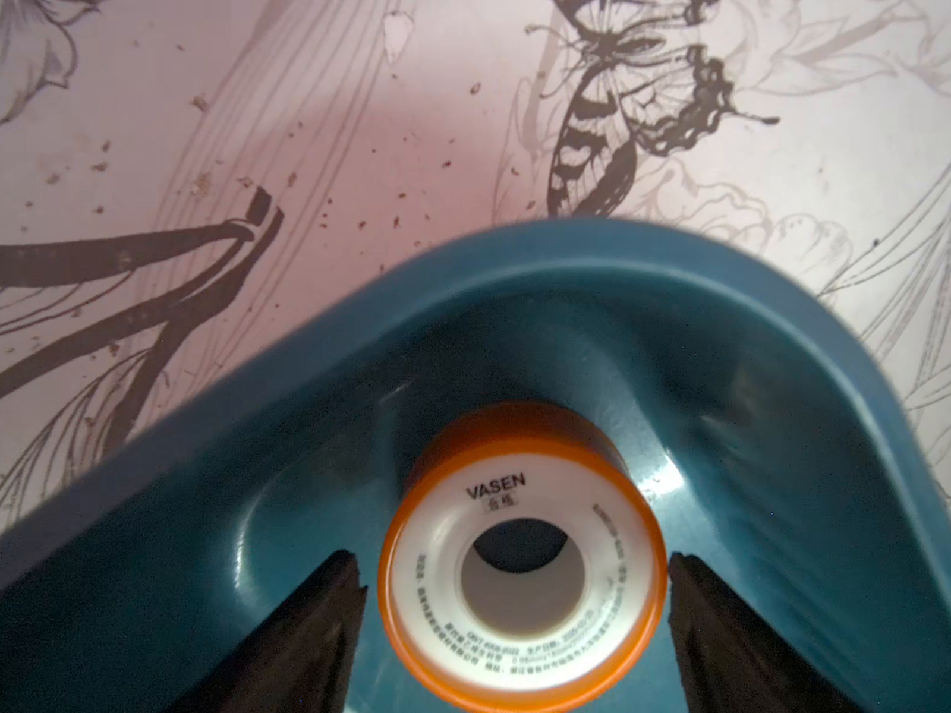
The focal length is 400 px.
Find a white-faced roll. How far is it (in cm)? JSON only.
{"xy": [530, 558], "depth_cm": 11.7}
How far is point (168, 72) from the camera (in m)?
0.10
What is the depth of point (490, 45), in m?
0.10
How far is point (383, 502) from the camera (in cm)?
11.3
